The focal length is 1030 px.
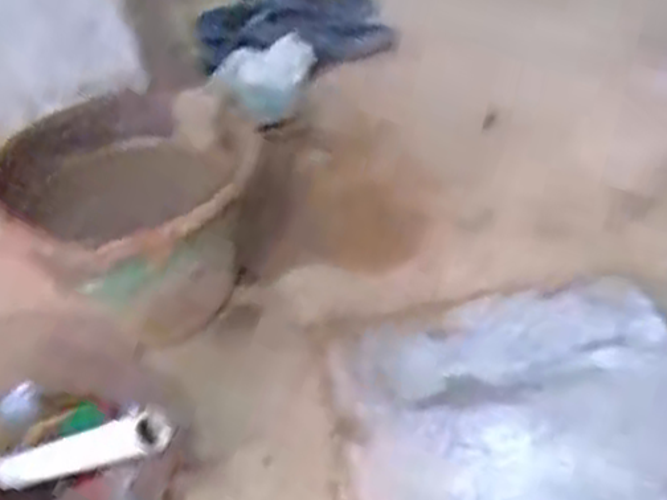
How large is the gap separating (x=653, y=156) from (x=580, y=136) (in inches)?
3.36

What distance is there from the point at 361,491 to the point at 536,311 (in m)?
0.236

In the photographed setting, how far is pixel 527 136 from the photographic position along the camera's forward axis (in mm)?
1237

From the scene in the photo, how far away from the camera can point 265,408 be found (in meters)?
0.866

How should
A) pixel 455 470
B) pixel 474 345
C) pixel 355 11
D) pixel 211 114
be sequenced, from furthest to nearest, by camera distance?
pixel 355 11 > pixel 211 114 > pixel 474 345 > pixel 455 470

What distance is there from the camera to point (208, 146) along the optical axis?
101.4 centimetres

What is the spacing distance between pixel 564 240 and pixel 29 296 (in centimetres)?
53.1

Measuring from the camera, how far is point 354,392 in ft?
2.790

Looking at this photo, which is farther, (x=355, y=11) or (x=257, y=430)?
(x=355, y=11)

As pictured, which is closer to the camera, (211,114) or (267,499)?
(267,499)

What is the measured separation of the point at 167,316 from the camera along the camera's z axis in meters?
0.929

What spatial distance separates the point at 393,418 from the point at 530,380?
0.122 meters

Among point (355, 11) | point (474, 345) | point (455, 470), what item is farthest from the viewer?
point (355, 11)

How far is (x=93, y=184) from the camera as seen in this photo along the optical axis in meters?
0.982

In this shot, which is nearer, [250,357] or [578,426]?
[578,426]

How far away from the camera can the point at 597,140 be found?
3.872ft

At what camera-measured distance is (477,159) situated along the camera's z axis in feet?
4.218

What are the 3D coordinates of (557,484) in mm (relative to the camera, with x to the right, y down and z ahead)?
(168, 176, 775)

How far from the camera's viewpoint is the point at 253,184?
102.0cm

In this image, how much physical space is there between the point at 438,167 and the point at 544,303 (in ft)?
1.429

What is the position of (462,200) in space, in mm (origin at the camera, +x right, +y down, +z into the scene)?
(135, -51, 1090)

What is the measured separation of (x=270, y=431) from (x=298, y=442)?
1.09 inches

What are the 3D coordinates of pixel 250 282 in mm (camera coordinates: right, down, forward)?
(-85, 33, 1055)
